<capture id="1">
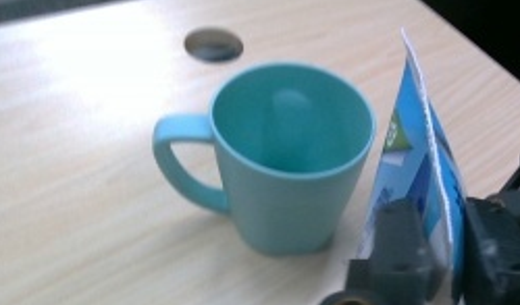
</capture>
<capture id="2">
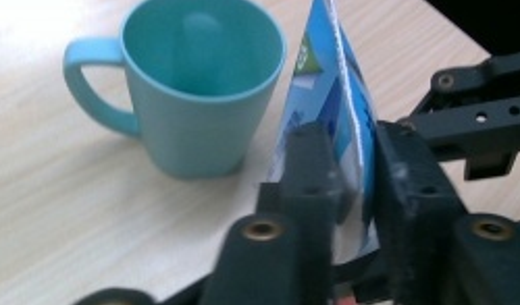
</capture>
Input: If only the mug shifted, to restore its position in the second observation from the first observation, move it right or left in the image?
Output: Left.
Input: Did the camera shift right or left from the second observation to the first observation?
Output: Left.
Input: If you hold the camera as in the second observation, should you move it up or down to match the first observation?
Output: Up.
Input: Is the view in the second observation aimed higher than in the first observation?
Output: No.
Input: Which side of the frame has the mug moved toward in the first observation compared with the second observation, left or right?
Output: Right.
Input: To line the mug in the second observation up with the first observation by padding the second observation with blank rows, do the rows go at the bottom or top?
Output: Top.
